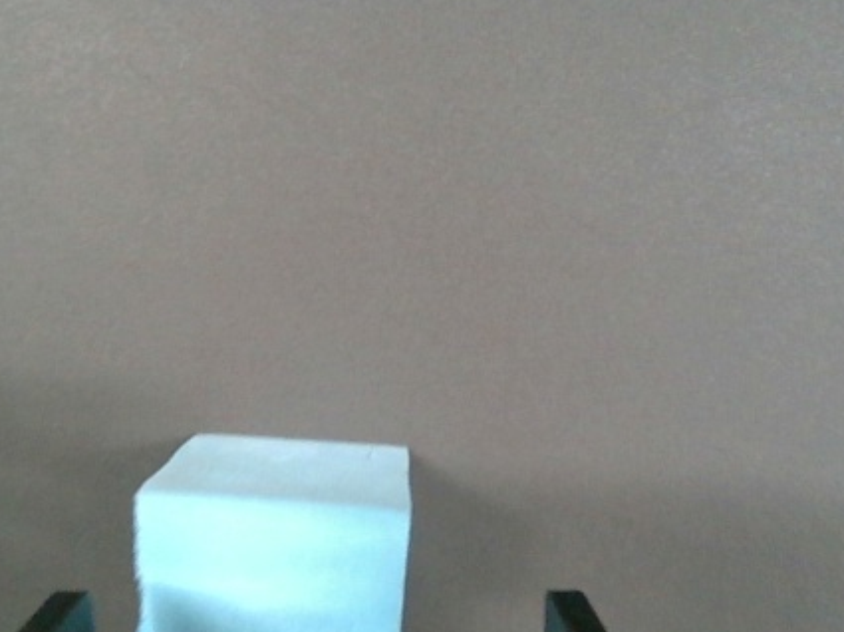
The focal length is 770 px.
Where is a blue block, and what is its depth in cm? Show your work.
Pixel: (273, 541)
Opposite edges: (140, 589), (401, 605)
Size in pixels = √((401 − 140)² + (605 − 589)²) = 261 px
Actual size ≈ 5.8 cm
Depth = focal length × actual size ÷ size in pixels = 770 × 5.8 ÷ 261 = 17.1 cm
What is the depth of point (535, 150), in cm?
21.4
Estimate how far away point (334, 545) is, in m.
0.168
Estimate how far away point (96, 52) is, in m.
0.210
